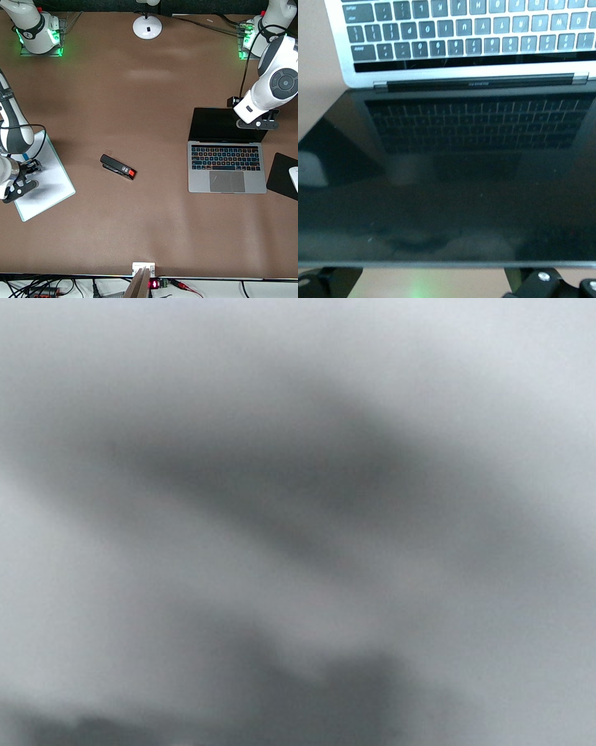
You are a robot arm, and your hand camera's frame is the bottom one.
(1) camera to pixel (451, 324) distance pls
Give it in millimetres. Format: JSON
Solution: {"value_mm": 148}
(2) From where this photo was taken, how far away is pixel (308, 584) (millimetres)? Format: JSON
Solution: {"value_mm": 161}
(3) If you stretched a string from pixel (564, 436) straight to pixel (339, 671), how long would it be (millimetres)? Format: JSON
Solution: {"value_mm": 78}
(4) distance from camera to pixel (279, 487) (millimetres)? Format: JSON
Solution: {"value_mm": 156}
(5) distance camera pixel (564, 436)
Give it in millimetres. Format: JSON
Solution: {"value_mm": 154}
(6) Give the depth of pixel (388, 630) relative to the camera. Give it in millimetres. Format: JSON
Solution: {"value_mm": 164}
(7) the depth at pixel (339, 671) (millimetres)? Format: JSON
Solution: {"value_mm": 167}
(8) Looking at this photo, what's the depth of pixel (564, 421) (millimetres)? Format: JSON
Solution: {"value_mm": 153}
